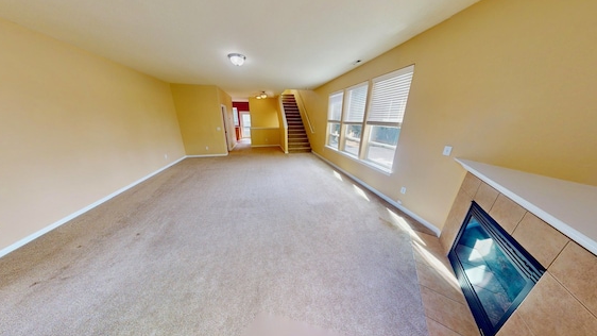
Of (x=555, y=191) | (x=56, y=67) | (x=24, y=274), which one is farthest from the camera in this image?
(x=56, y=67)

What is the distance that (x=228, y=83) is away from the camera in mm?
4705

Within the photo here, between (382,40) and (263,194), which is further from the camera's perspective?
(263,194)

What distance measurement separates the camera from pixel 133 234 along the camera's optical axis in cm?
199

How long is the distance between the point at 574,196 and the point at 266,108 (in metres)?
8.30

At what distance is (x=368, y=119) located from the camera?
3333 millimetres

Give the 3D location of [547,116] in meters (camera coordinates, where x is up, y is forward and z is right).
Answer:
(0.41, 1.39, 1.91)

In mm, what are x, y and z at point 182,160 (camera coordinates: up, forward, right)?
(284, 5167, -3817)

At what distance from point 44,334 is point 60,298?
310 mm

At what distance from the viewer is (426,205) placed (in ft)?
7.70

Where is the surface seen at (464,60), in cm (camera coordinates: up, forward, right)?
(115, 182, 173)

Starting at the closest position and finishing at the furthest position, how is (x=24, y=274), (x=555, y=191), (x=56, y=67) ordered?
(x=555, y=191) < (x=24, y=274) < (x=56, y=67)

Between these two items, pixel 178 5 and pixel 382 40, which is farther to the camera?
pixel 382 40

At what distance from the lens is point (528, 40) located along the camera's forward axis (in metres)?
1.42

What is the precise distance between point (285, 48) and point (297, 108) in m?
4.51

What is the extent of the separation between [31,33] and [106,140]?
152 centimetres

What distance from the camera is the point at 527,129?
1.49 m

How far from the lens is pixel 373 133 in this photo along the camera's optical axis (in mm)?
3393

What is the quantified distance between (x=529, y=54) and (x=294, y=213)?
2.76 metres

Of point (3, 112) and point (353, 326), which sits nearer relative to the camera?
point (353, 326)

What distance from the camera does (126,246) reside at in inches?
71.4

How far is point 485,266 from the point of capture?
4.85 ft

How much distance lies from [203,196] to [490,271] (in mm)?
3642
